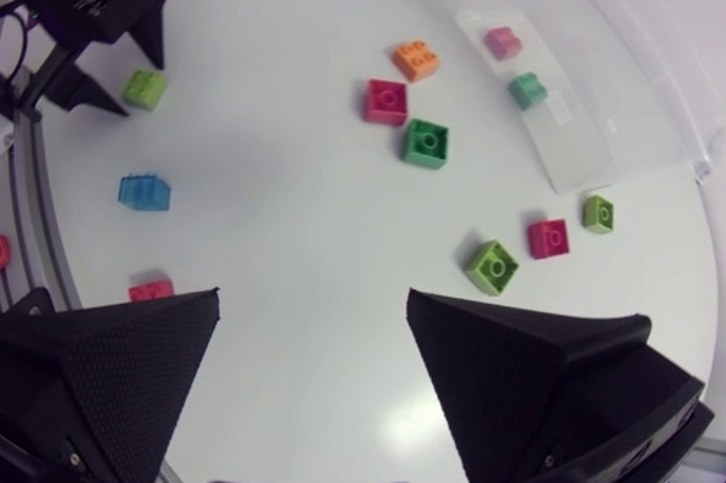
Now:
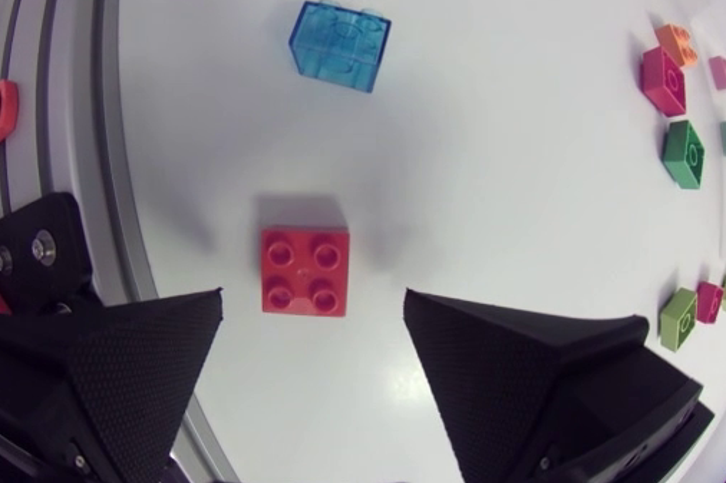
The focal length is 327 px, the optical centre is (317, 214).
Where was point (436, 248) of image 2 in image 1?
[216, 279]
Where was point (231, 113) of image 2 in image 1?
[110, 237]
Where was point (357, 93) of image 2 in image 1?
[162, 212]
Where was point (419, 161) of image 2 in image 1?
[195, 236]
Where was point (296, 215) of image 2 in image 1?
[146, 280]
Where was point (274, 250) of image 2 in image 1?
[133, 295]
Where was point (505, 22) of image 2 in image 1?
[235, 136]
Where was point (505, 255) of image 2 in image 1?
[260, 272]
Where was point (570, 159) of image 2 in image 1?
[293, 200]
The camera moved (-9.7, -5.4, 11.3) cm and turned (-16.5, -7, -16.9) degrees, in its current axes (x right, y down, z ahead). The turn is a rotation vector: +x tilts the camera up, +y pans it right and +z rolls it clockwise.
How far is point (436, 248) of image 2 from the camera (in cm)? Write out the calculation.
In image 1: (216, 279)
Lens distortion: too large to triangulate
Estimated depth ≈ 13.0 cm
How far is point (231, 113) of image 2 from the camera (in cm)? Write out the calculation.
In image 1: (110, 237)
Lens distortion: too large to triangulate
Estimated depth ≈ 13.2 cm
